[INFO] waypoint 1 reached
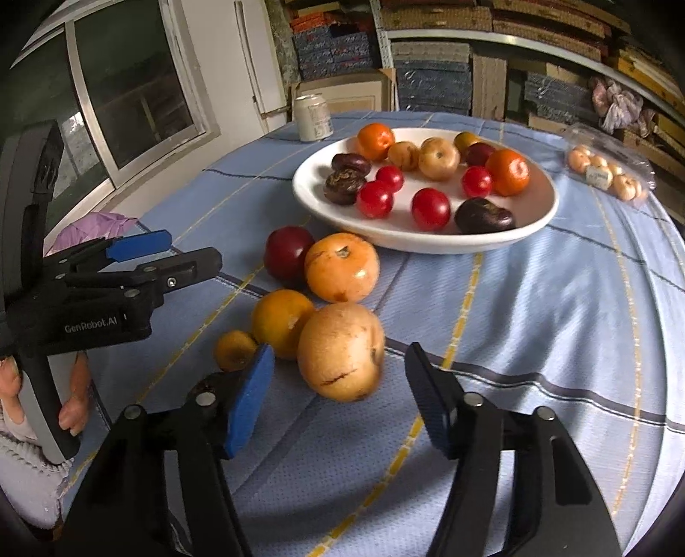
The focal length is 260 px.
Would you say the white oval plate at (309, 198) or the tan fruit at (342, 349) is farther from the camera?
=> I think the white oval plate.
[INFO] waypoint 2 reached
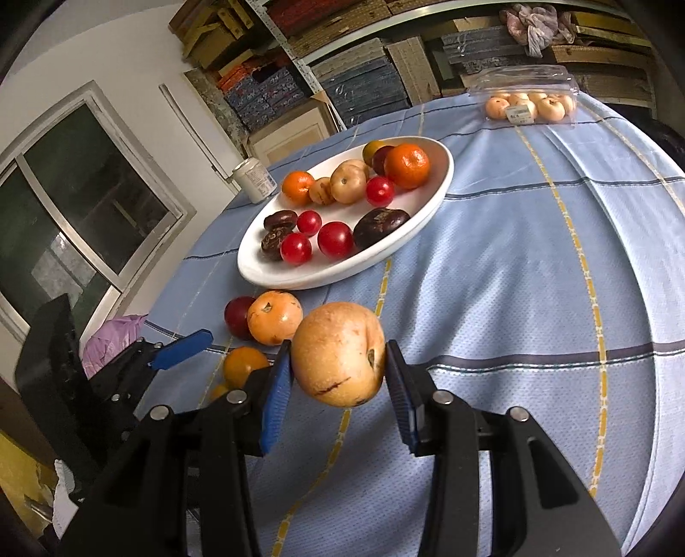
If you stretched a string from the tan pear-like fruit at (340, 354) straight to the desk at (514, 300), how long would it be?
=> 11.4 centimetres or so.
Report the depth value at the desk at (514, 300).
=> Roughly 13.5 centimetres.
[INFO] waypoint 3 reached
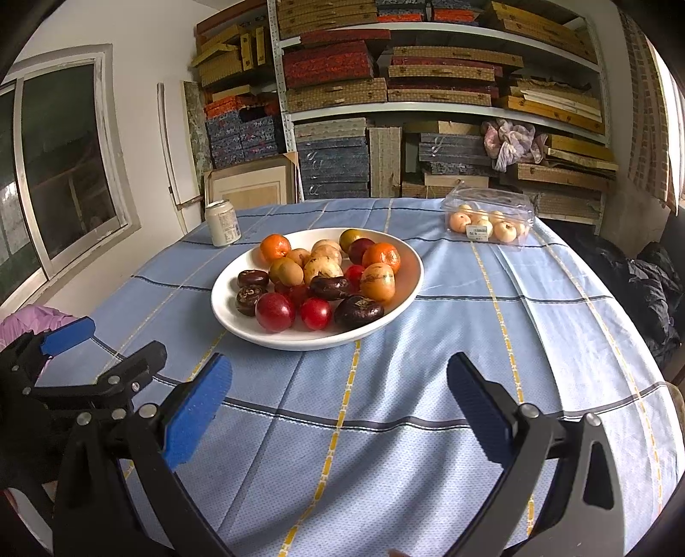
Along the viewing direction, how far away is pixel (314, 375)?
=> Maybe 22.3 centimetres.
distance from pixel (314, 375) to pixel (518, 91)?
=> It comes to 148.3 centimetres.
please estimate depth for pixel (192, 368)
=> 23.7 centimetres.
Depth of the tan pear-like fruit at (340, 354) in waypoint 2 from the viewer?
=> The depth is 9.8 centimetres.
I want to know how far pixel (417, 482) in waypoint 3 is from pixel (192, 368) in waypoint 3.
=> Somewhere around 23.6 centimetres.
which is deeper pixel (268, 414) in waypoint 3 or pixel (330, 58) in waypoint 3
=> Pixel (330, 58) in waypoint 3.
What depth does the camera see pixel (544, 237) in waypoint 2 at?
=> About 14.6 centimetres from the camera.
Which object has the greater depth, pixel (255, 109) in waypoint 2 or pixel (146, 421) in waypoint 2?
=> That would be pixel (255, 109) in waypoint 2.
